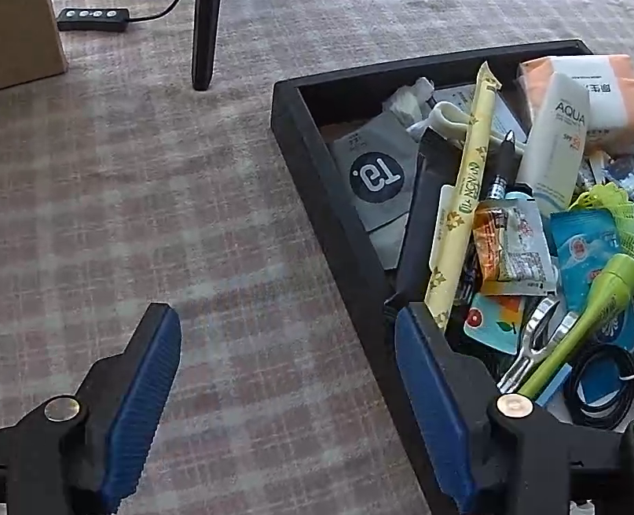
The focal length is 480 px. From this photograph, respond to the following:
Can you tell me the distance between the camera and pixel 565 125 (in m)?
0.307

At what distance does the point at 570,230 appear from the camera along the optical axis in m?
0.282

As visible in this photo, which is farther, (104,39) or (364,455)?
(104,39)

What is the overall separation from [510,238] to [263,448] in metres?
0.186

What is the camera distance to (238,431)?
262 mm

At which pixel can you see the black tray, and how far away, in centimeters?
(296, 117), 29.6 centimeters

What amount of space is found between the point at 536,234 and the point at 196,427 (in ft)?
0.759

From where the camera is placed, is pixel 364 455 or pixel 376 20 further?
pixel 376 20

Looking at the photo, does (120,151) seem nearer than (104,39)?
Yes

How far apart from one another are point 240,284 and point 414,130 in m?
0.160

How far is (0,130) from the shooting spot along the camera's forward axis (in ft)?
1.014

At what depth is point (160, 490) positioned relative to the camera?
241 mm

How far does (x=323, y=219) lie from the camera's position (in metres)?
0.301

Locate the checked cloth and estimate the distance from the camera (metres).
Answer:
[217, 203], 0.317 metres

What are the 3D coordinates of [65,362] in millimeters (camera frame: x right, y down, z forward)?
(-149, 68, 258)

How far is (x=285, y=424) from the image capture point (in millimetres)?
269

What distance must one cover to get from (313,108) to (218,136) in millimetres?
73

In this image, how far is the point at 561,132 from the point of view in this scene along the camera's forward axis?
30.6 cm

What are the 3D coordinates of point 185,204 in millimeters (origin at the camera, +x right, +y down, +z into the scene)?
(-88, -35, 313)
